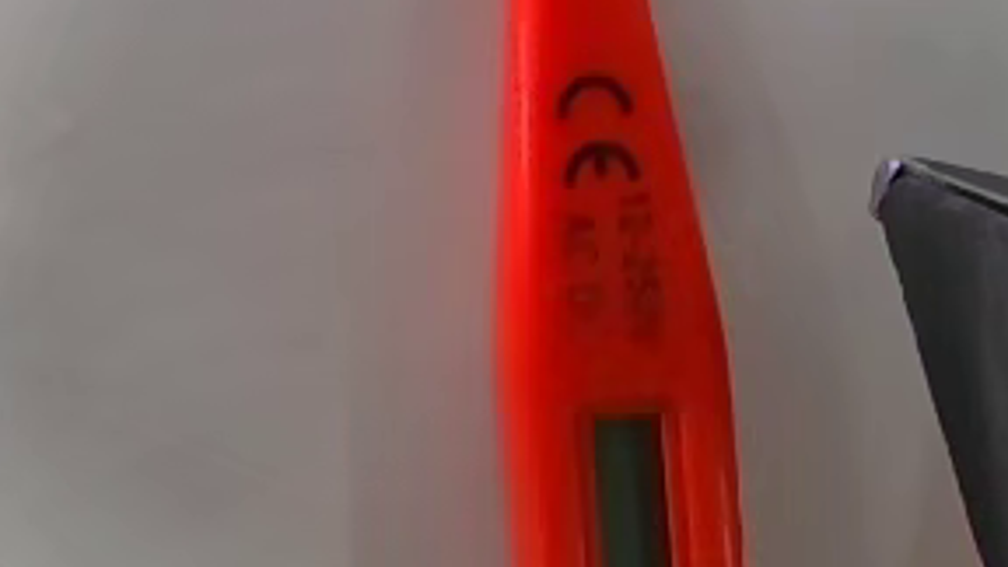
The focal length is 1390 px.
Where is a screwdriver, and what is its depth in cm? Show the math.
Location: (614, 351)
Edges: (501, 231), (696, 216)
Span in the image = √((696 − 501)² + (231 − 216)²) = 196 px
Physical span ≈ 1.4 cm
Depth = focal length × physical span ÷ span in the image = 1390 × 1.4 ÷ 196 = 9.9 cm
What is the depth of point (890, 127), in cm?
11.3
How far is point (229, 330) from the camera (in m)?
0.112
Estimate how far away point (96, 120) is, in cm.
11.0
